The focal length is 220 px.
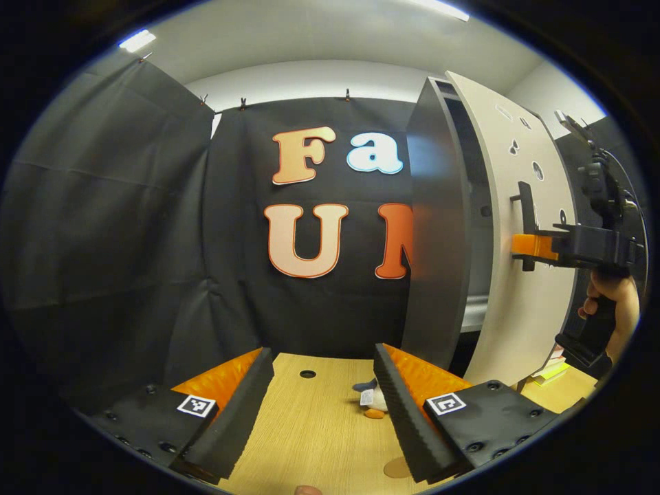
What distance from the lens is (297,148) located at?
2.761 ft

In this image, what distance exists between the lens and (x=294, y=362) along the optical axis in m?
0.722

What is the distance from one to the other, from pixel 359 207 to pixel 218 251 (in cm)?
56.8

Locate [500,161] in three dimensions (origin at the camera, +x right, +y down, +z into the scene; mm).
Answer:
(323, -187, 294)

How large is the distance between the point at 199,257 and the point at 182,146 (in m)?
0.503

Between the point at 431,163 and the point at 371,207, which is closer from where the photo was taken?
the point at 431,163

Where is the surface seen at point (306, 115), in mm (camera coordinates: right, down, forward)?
(-107, -695, 855)

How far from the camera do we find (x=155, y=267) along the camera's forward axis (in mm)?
520

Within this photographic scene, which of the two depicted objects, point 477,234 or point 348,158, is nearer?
point 477,234

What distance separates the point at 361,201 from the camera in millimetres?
800

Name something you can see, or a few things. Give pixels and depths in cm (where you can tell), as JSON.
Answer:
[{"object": "door", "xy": [504, 227]}, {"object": "cabinet", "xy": [441, 227], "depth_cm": 43.9}, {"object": "worktop", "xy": [309, 433]}]

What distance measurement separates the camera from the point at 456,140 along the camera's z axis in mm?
322

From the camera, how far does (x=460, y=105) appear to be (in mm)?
388

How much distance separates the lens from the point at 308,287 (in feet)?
2.615

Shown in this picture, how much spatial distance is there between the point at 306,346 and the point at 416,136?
0.930 m

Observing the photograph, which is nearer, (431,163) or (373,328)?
(431,163)

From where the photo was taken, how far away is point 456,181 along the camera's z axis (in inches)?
13.50

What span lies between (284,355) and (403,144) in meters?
1.103
